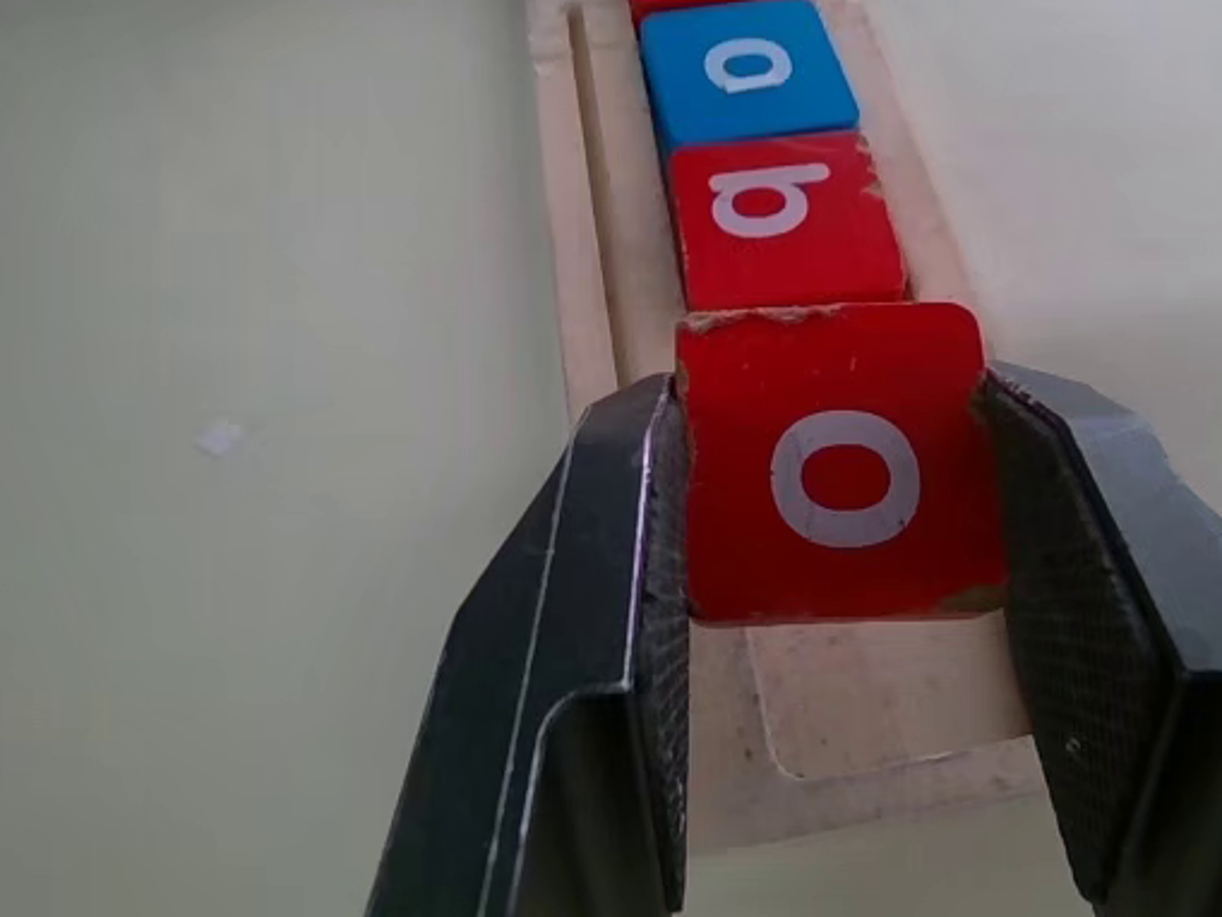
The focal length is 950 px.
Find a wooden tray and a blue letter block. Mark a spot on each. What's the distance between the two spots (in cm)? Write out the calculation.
Wooden tray: pixel (827, 726), depth ≈ 11.2 cm
Blue letter block: pixel (745, 70), depth ≈ 15.6 cm
Difference across the image ≈ 9.1 cm
Depth difference = 15.6 - 11.2 = 4.4 cm
Total distance = √(difference across the image² + depth difference²) = √(9.1² + 4.4²) = 10.1 cm
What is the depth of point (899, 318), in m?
0.102
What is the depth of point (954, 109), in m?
0.170
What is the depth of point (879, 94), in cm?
16.7
